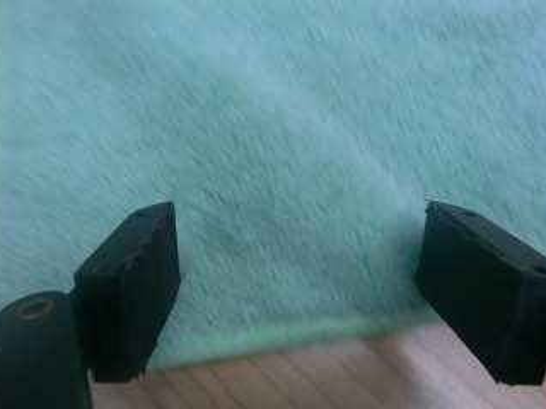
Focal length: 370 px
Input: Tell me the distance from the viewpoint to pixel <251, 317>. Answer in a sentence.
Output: Along the camera's viewing axis, pixel <251, 317> is 109 millimetres out.
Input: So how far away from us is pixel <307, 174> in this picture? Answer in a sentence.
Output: Looking through the camera, pixel <307, 174> is about 125 millimetres away.
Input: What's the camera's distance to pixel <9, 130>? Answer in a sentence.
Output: The depth of pixel <9, 130> is 128 millimetres.
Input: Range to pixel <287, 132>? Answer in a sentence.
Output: Pixel <287, 132> is at a depth of 130 millimetres.
